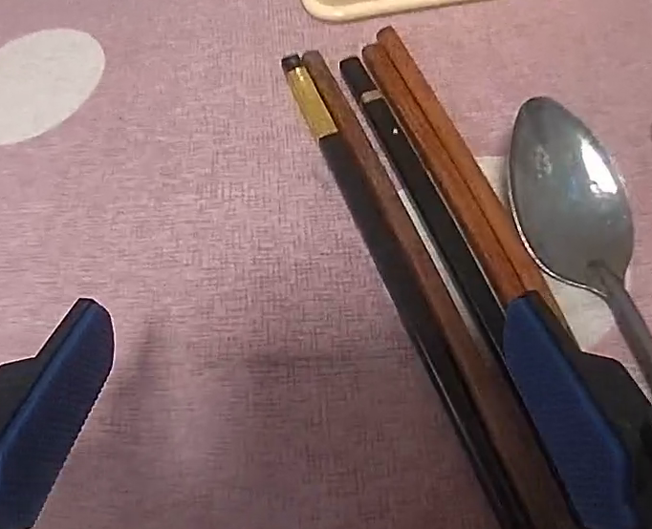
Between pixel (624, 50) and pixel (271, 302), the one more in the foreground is pixel (271, 302).
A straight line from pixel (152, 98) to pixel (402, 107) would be 88 mm long.
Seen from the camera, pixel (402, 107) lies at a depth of 177 mm.
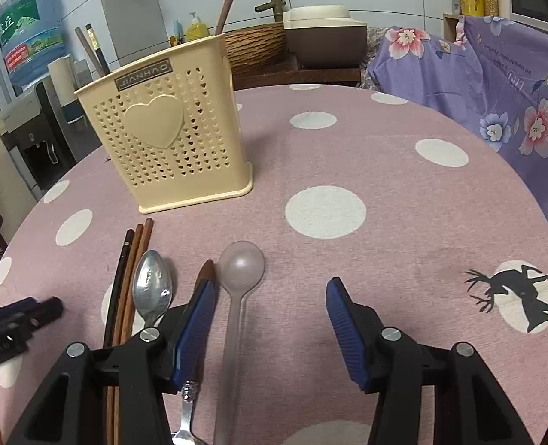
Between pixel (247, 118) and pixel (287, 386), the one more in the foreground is pixel (287, 386).
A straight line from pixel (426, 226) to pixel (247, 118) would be 333 mm long.
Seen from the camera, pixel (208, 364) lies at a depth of 146 mm.
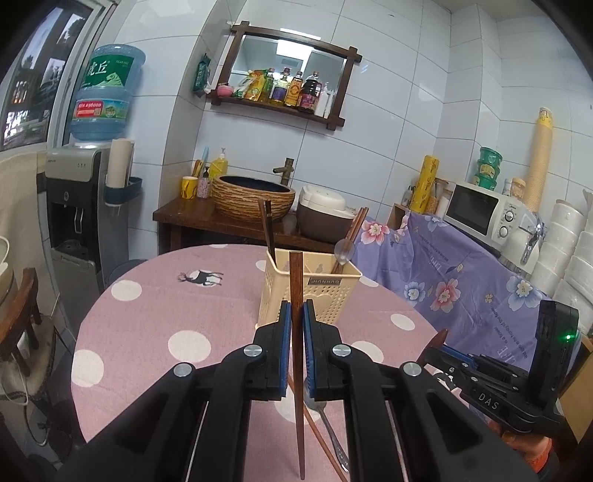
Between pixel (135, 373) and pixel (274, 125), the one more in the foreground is pixel (135, 373).
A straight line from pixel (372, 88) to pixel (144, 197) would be 1371 mm long.
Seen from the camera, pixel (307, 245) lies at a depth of 916 mm.
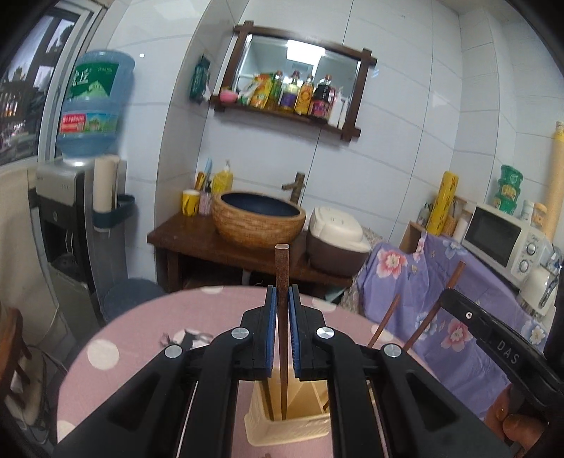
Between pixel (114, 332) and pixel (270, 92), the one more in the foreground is pixel (114, 332).
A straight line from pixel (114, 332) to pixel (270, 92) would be 1060 mm long.
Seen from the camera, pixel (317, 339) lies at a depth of 73 mm.
